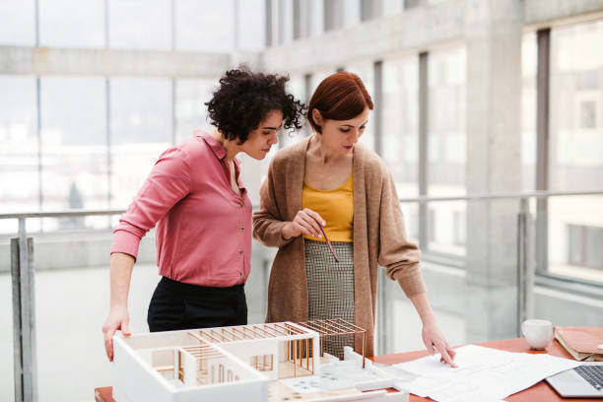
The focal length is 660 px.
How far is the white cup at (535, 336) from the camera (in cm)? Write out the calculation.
Edges: (521, 331), (553, 331)
Actual size ~ 8.8 cm
Size in the image = 553 - 521 = 32 px
Distance from the camera = focal length * actual size / size in the image = 660 * 8.8 / 32 = 181.5 cm
